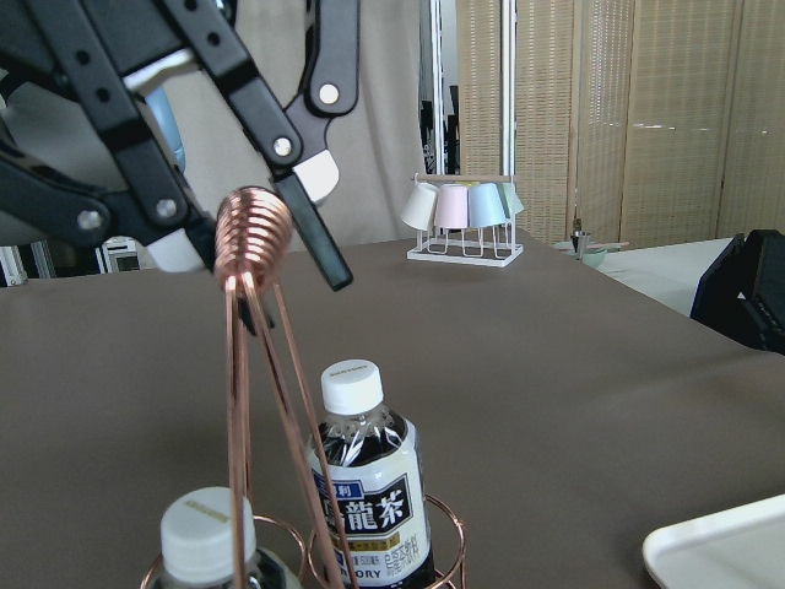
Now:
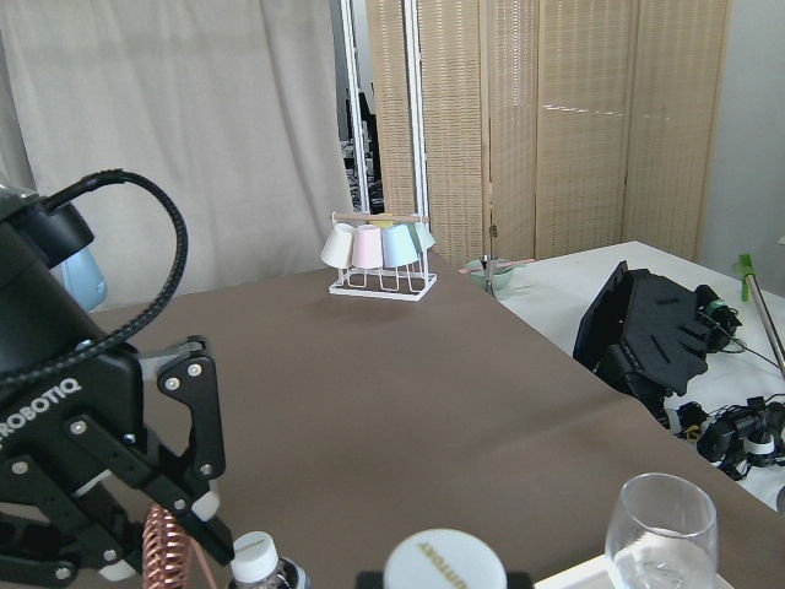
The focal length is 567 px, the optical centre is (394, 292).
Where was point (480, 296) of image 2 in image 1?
[573, 264]
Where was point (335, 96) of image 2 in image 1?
[418, 82]
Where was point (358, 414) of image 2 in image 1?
[443, 355]
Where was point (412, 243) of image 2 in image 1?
[500, 203]
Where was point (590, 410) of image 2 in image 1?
[720, 364]
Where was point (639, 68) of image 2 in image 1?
[742, 64]
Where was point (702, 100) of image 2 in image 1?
out of view
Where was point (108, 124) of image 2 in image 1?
[194, 97]
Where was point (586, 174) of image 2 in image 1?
[679, 176]
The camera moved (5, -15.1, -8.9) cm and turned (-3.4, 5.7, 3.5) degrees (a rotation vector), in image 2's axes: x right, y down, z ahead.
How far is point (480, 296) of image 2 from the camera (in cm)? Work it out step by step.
In image 1: (573, 264)
Lens distortion: small
Without the rotation = (573, 264) rotated by (3.4, -5.7, -3.5) degrees = (510, 222)
Shift in y = 222 - 296 = -74 px
Pixels from centre = 222 - 292 = -70 px
Depth = (focal length * move down - pixels from centre * move ahead) / shift = (567 * (-15.1) - (-70) * (-8.9)) / (-74) = (-8561.7 - 623) / (-74) = -9184.7 / (-74) = 124.1 cm
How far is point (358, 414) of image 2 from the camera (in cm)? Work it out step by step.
In image 1: (443, 355)
Lens distortion: small
Without the rotation = (443, 355) rotated by (3.4, -5.7, -3.5) degrees = (389, 320)
Shift in y = 320 - 414 = -94 px
Pixels from centre = 320 - 292 = 28 px
Depth = (focal length * move down - pixels from centre * move ahead) / shift = (567 * (-15.1) - 28 * (-8.9)) / (-94) = (-8561.7 - (-249.2)) / (-94) = -8312.5 / (-94) = 88.4 cm
